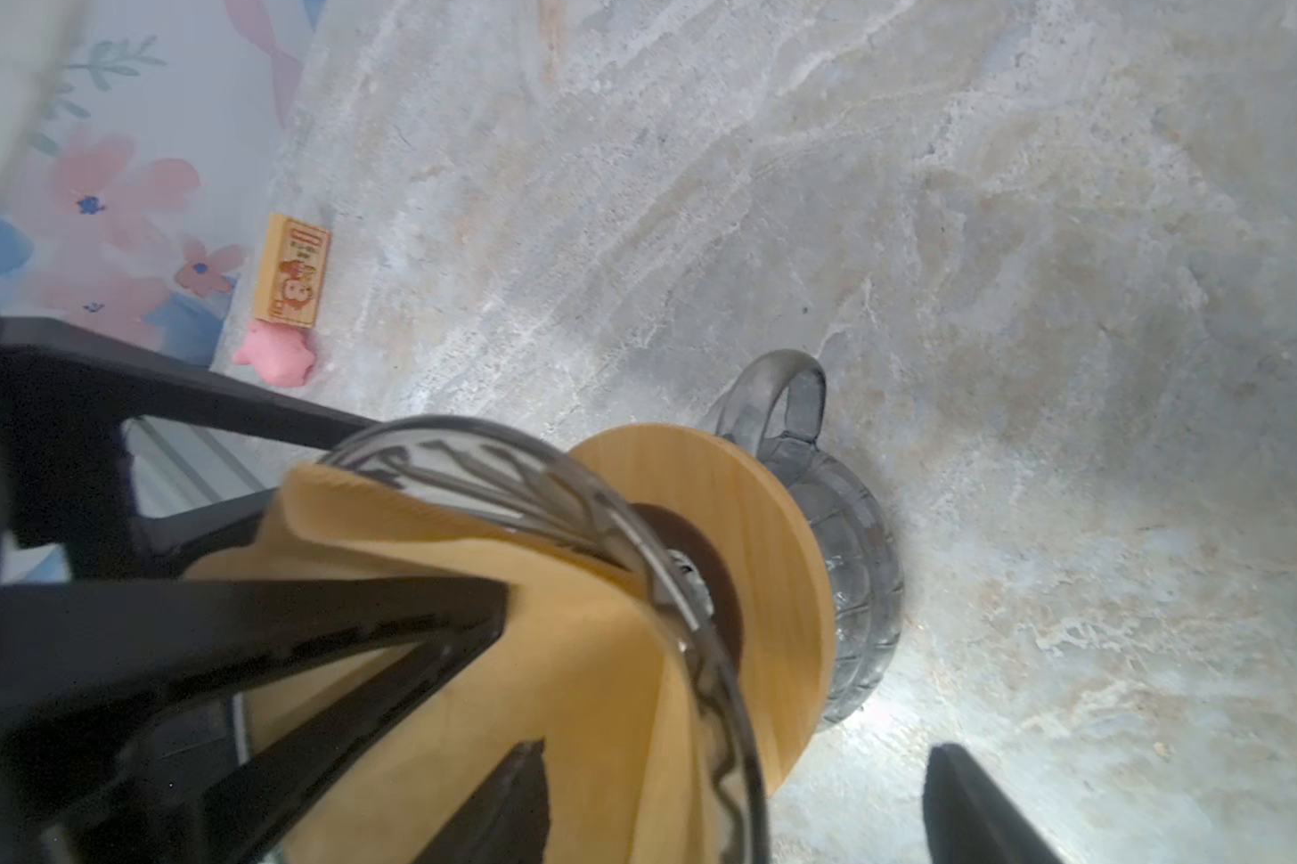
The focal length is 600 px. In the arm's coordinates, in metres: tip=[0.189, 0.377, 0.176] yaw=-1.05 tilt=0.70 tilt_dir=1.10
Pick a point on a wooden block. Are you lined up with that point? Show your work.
Wooden block: at (293, 282)
Where the gripper would land if lowered vertically: (731, 776)
Error right in the image ≈ -0.357 m
Error up in the image ≈ 0.168 m
Image right, in the arm's axes = (cos(yaw), sin(yaw)) = (cos(-1.05), sin(-1.05)) = (0.498, -0.867)
Image up, in the arm's axes = (-sin(yaw), cos(yaw)) = (0.867, 0.498)
Move = error right × image right + error up × image up = -0.357 × (0.498, -0.867) + 0.168 × (0.867, 0.498) = (-0.032, 0.393) m
New position = tip + move = (0.189, 0.377) + (-0.032, 0.393) = (0.157, 0.770) m
Length of the move = √((-0.032)² + 0.393²) = 0.394 m
Lined up (within 0.02 m)? 0.394 ≥ 0.02, so no
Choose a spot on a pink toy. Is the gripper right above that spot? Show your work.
Pink toy: at (277, 354)
Where the gripper would land if lowered vertically: (731, 776)
Error right in the image ≈ -0.365 m
Error up in the image ≈ 0.126 m
Image right, in the arm's axes = (cos(yaw), sin(yaw)) = (cos(-1.05), sin(-1.05)) = (0.498, -0.867)
Image up, in the arm's axes = (-sin(yaw), cos(yaw)) = (0.867, 0.498)
Move = error right × image right + error up × image up = -0.365 × (0.498, -0.867) + 0.126 × (0.867, 0.498) = (-0.073, 0.379) m
New position = tip + move = (0.189, 0.377) + (-0.073, 0.379) = (0.116, 0.756) m
Length of the move = √((-0.073)² + 0.379²) = 0.386 m
Lined up (within 0.02 m)? 0.386 ≥ 0.02, so no
